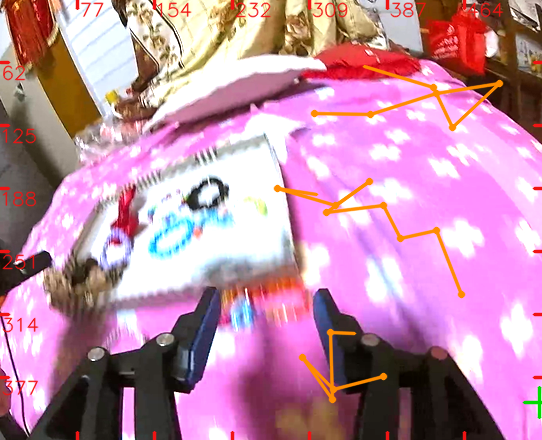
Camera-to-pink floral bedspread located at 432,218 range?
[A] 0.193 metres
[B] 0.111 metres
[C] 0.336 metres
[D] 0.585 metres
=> [A] 0.193 metres
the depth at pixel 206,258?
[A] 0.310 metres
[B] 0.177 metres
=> [B] 0.177 metres
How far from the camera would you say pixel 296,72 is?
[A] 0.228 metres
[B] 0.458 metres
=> [B] 0.458 metres
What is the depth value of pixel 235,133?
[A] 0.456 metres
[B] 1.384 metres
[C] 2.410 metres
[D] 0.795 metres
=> [A] 0.456 metres
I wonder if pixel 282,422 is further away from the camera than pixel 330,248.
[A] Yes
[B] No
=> [B] No
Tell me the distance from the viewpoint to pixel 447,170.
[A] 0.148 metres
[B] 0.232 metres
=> [B] 0.232 metres
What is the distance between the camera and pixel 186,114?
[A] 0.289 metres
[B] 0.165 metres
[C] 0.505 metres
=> [C] 0.505 metres
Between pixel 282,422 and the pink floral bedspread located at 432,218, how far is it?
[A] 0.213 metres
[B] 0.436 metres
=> [A] 0.213 metres
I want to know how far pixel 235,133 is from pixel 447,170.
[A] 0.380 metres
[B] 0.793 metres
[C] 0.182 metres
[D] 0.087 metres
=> [A] 0.380 metres
